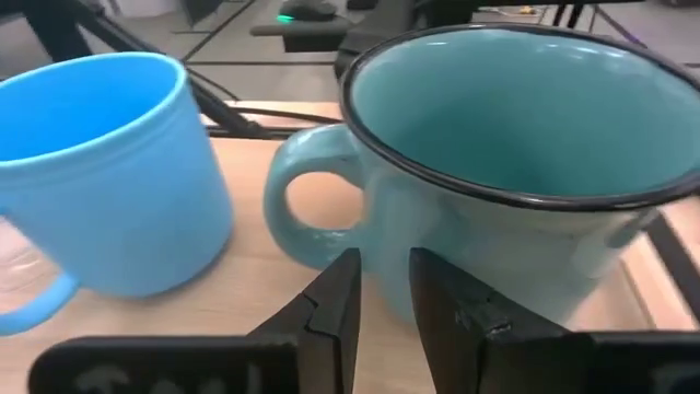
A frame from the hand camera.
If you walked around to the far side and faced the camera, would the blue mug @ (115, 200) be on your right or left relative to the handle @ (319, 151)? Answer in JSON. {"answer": "right"}
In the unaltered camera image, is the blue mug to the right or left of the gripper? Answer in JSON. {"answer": "left"}
